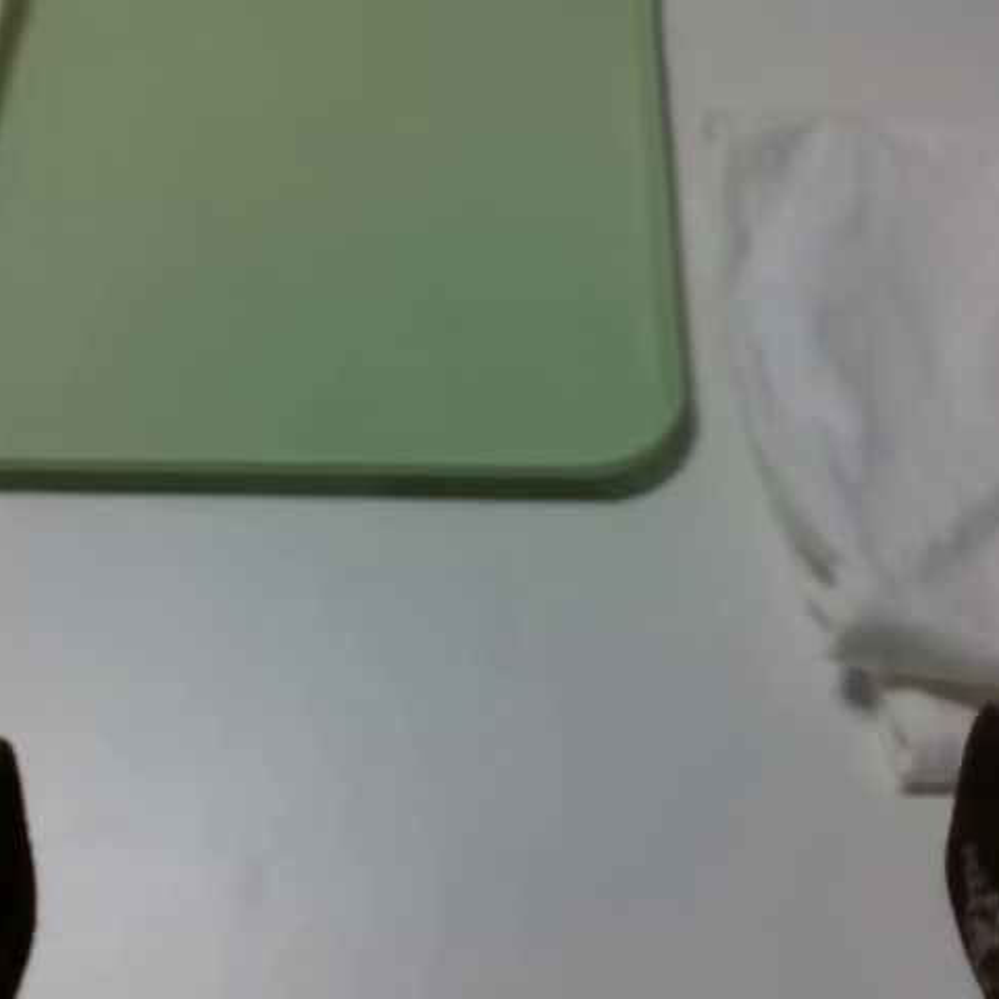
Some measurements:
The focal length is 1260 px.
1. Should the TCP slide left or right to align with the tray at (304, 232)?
Left
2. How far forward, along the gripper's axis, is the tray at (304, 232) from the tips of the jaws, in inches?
About 13.3 in
